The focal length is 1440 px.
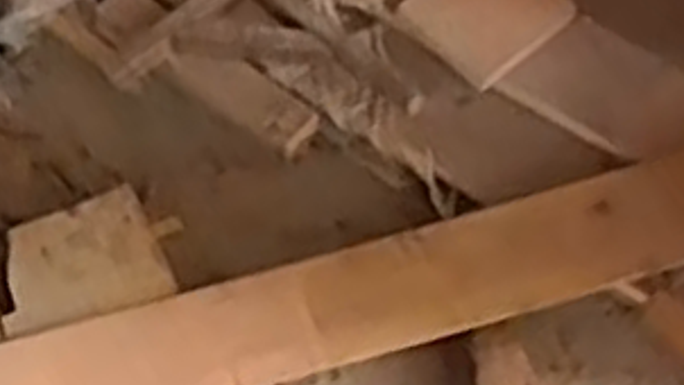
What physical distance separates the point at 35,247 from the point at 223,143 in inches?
7.92

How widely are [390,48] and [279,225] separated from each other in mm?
198

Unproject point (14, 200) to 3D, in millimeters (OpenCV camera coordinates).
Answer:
(-308, 8, 1338)

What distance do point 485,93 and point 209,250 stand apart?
28.9 cm

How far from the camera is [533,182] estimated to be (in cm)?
134.9

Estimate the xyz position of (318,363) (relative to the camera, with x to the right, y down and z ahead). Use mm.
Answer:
(-20, 141, 1194)

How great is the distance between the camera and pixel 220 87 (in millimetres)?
1307

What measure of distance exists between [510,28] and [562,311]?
0.866 ft

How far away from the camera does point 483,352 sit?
1.210 meters

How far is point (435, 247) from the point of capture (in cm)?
122.7

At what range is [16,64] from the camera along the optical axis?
4.401 feet

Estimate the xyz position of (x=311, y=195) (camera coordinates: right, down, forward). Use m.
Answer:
(-0.028, 0.003, 1.314)

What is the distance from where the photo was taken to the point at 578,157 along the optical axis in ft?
4.351

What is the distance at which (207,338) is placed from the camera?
1.199 m

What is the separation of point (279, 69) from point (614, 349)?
15.04 inches

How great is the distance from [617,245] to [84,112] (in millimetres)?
497

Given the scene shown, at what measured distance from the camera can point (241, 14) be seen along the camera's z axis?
1.307 meters

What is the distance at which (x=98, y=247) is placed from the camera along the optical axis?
4.015ft
